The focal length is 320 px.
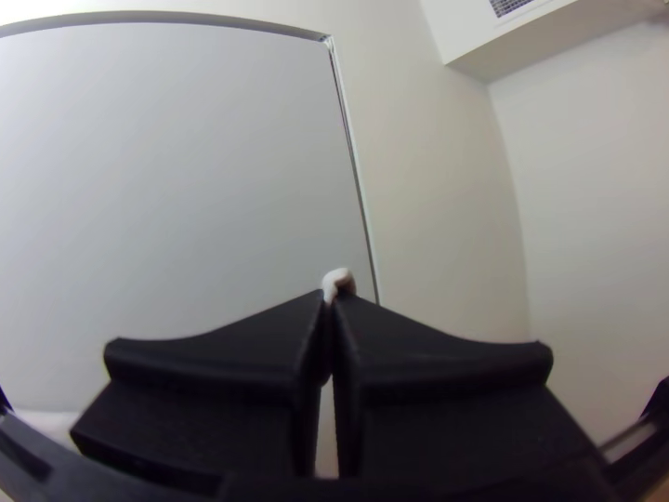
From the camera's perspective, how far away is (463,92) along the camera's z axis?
1.15m

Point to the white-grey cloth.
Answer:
(336,279)

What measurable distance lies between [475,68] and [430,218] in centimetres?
78.7

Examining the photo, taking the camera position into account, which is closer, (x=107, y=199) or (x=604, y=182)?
(x=107, y=199)

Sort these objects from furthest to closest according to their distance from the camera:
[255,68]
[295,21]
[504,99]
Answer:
1. [504,99]
2. [295,21]
3. [255,68]

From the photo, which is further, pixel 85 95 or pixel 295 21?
pixel 295 21

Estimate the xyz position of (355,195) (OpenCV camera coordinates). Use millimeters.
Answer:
(53, -138, 791)

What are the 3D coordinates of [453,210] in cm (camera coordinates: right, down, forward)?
(40.7, -13.1, 102.8)

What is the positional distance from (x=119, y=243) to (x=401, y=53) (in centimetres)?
102.8

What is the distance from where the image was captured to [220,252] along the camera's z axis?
597 millimetres

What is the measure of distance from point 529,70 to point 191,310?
1.59 meters

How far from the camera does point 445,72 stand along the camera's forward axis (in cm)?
108.5

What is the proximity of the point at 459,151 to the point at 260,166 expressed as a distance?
0.78 meters

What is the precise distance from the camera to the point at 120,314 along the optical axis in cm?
47.9

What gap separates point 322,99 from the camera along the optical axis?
2.436ft

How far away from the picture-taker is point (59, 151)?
1.325 ft

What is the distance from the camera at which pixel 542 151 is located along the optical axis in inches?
46.33

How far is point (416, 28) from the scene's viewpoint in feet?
3.31
